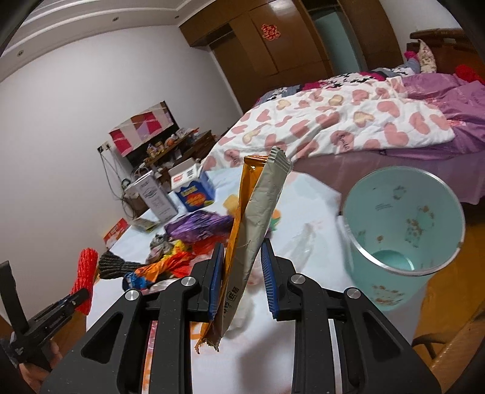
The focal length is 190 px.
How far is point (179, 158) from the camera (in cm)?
216.6
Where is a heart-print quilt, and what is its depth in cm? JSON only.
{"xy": [374, 114], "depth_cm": 59.2}
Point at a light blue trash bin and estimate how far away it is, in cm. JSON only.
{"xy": [381, 220], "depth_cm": 32.2}
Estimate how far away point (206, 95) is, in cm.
317.3
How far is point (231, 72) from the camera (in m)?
3.482
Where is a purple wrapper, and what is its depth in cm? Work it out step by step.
Pixel: (199, 225)
Edges: (195, 211), (203, 239)
Size in pixels = √((203 − 195)² + (239 − 211)²) = 29 px
Real size ≈ 4.4 cm
Distance from the camera = focal length × real size ÷ size in pixels = 190 × 4.4 ÷ 29 = 28.8 cm
